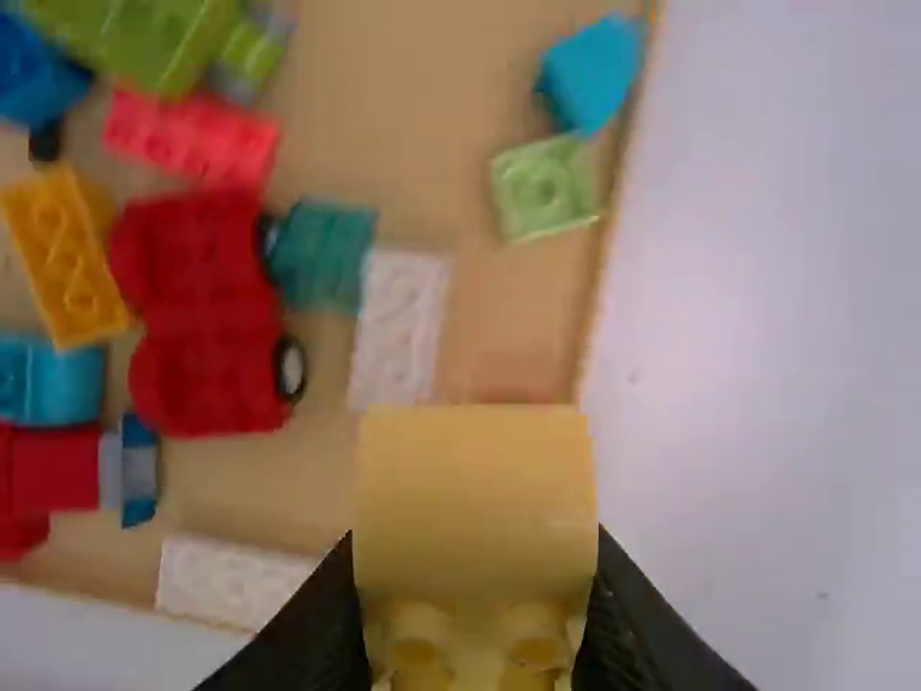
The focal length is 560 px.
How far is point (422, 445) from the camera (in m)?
0.077
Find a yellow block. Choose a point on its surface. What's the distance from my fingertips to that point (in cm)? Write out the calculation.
Where the fingertips would meet: pixel (475, 555), depth ≈ 9.5 cm
Yellow block: pixel (59, 215), depth ≈ 21.4 cm
Ahead = object depth − fingertip depth = 21.4 − 9.5 = 11.9 cm
Right of the fingertips ≈ -15.9 cm
Down from the fingertips ≈ -8.7 cm
Distance = √(ahead² + right² + down²) = √(11.9² + (-15.9)² + (-8.7)²) = 21.7 cm
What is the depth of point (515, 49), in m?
0.217
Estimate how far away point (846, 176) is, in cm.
21.9
